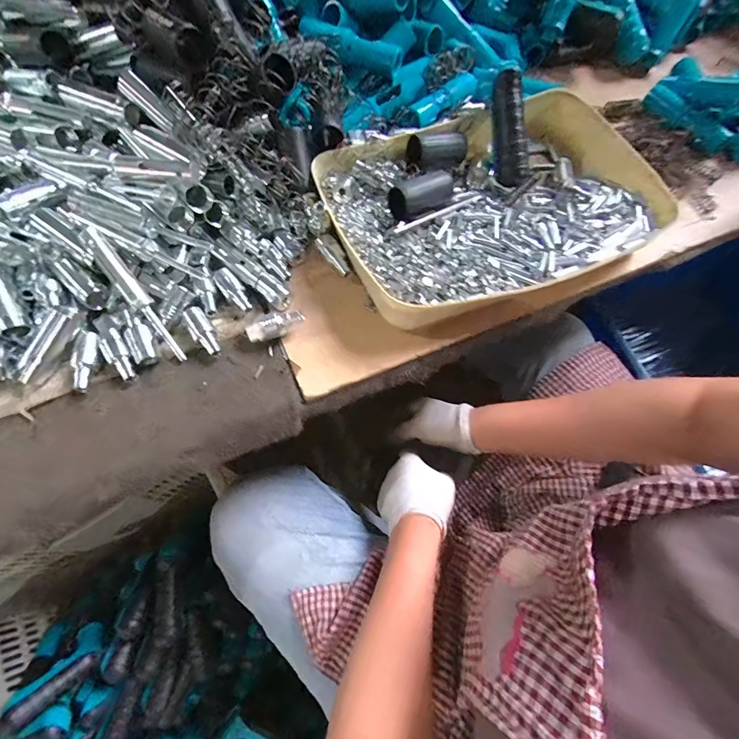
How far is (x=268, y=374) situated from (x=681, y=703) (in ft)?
1.031

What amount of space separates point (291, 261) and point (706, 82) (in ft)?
1.902

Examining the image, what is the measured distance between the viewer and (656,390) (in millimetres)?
331

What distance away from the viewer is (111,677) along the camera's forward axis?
1.607ft

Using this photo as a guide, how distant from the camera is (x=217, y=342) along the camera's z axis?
0.335 metres

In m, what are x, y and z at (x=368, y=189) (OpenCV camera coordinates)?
(-0.001, -0.192, 0.388)

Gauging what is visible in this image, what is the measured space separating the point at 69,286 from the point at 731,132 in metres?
0.781

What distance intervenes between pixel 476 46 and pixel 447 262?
0.384 metres

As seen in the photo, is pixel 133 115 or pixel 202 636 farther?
pixel 202 636

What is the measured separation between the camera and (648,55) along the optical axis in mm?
513

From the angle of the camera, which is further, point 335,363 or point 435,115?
point 435,115

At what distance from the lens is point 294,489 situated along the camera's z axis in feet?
1.445

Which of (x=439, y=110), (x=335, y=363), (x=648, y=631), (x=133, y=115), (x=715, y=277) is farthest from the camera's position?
(x=715, y=277)

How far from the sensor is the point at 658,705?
0.478 ft

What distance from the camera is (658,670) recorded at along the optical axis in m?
0.158

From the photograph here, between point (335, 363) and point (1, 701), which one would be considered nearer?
point (335, 363)

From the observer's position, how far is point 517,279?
0.330 m

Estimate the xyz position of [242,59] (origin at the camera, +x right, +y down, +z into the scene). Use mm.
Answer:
(-122, -297, 348)

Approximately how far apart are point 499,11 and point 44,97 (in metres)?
0.612

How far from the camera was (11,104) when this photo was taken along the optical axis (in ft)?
1.207

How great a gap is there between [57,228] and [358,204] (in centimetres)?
27.8

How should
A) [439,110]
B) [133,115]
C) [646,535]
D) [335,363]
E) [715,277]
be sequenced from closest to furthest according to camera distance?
1. [646,535]
2. [335,363]
3. [133,115]
4. [439,110]
5. [715,277]

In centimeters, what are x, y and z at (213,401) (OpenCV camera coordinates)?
(-13.9, 2.8, 32.4)
